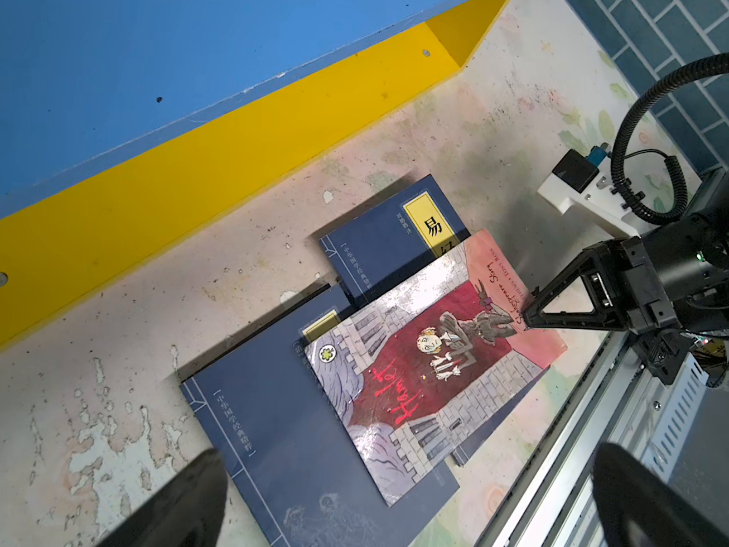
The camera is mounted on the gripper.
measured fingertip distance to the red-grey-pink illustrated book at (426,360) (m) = 0.23
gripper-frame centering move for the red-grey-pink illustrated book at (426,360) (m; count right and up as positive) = 0.02, -0.14
